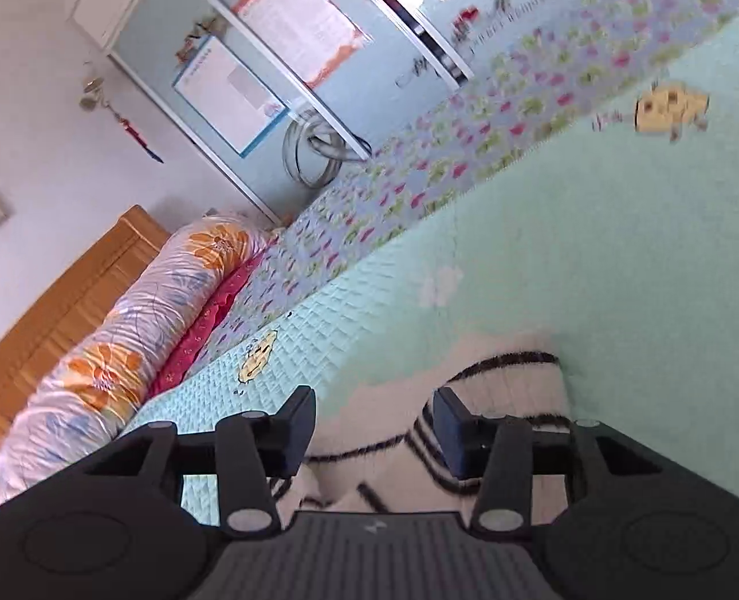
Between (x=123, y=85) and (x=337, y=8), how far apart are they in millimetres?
1318

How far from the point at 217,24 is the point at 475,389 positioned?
2.29m

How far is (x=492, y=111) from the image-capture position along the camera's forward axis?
622 mm

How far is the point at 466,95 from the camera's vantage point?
2.813 feet

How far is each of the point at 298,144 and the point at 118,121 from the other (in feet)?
3.31

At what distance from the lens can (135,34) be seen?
5.968 feet

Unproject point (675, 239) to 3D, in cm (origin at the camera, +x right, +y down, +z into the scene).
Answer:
(16.0, -3.1, 18.1)

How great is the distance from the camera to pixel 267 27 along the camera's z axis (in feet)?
5.74

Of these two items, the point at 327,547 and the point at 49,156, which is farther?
the point at 49,156

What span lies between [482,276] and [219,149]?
2.28 metres

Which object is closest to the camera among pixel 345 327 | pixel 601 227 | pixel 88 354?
pixel 601 227

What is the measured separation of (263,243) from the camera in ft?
4.52

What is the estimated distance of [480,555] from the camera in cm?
5.0

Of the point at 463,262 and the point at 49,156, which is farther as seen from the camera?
the point at 49,156

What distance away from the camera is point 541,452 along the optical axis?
0.08 metres

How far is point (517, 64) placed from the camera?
719 millimetres

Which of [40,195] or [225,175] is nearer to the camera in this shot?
[40,195]

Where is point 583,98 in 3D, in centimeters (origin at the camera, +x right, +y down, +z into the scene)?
(24.1, -22.8, 40.1)

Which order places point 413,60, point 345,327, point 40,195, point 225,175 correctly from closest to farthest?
point 345,327
point 40,195
point 413,60
point 225,175

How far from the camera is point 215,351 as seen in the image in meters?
0.86

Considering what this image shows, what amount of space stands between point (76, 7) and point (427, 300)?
2.93 metres

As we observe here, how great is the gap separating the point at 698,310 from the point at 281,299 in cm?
67.0

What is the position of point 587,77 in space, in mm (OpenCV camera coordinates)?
(275, -283, 436)
